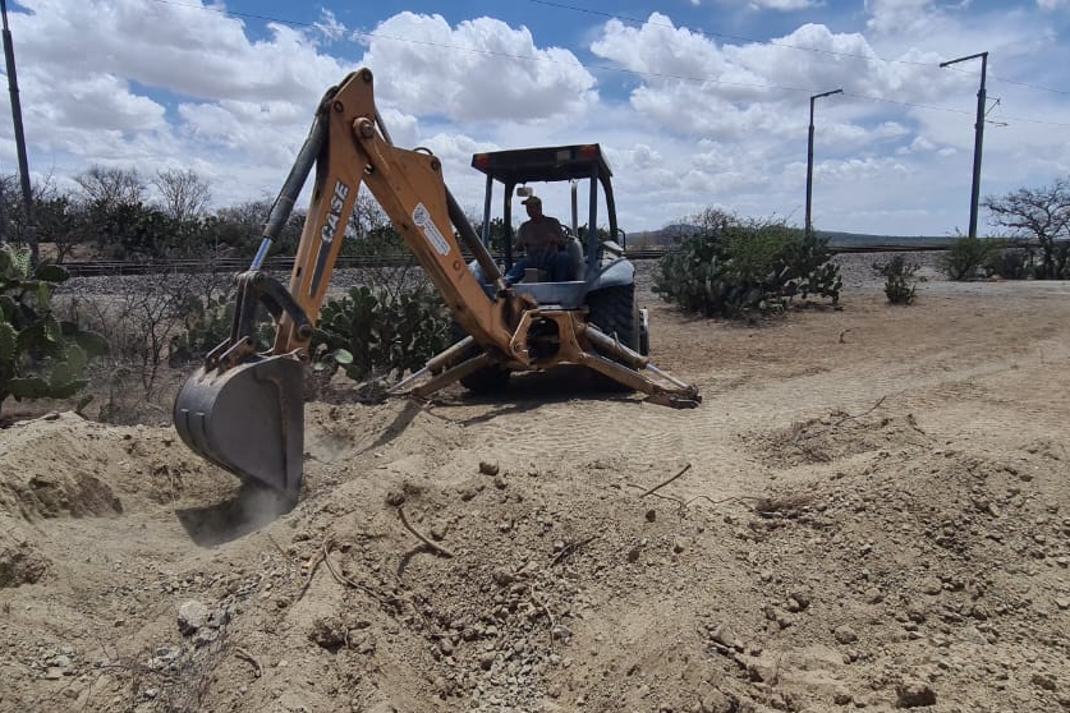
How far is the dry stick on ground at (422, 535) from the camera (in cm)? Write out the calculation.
Edge pixels: (394, 507), (448, 558)
Actual span ≈ 32.5 cm
Span in the image = √((448 − 394)² + (558 − 507)²) = 74 px
Focal length ≈ 820 px
Distance from the camera = focal length × actual span ÷ span in the image = 820 × 32.5 ÷ 74 = 360.1 cm
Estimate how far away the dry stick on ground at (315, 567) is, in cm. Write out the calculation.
Edge pixels: (332, 541), (297, 598)
Actual span ≈ 26.9 cm
Span in the image = √((332 − 297)² + (598 − 541)²) = 67 px
Distance from the camera = focal length × actual span ÷ span in the image = 820 × 26.9 ÷ 67 = 329.2 cm
